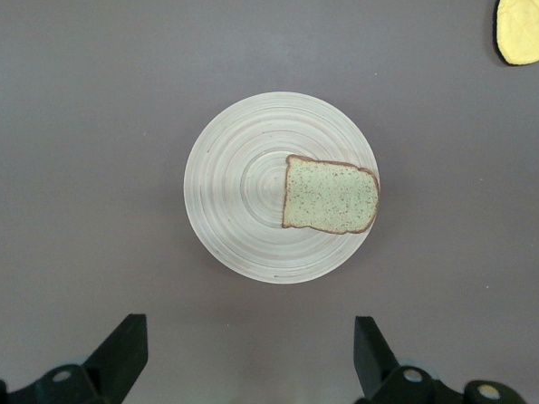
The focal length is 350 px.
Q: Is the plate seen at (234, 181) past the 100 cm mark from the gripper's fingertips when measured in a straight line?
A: No.
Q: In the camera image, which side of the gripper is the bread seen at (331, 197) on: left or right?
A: Right.
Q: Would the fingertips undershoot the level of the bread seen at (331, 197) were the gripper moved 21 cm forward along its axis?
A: Yes.
